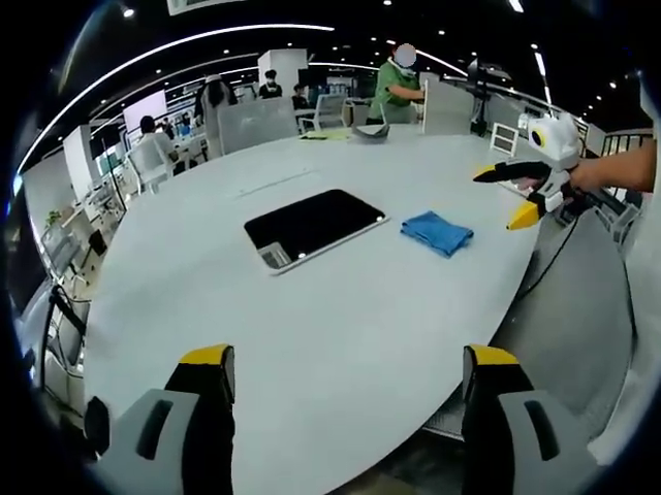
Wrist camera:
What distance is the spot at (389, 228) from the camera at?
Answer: About 0.388 metres
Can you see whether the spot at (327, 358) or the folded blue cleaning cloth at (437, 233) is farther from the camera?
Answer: The folded blue cleaning cloth at (437, 233)
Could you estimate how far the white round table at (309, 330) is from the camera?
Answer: About 0.241 metres
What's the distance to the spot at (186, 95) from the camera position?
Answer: About 3.416 metres
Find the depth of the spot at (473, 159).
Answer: About 0.794 metres
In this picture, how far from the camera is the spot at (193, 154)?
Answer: About 2.178 metres
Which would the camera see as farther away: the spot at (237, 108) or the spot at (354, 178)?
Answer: The spot at (237, 108)
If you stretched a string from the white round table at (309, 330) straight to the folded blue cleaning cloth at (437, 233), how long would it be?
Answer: About 0.258 metres
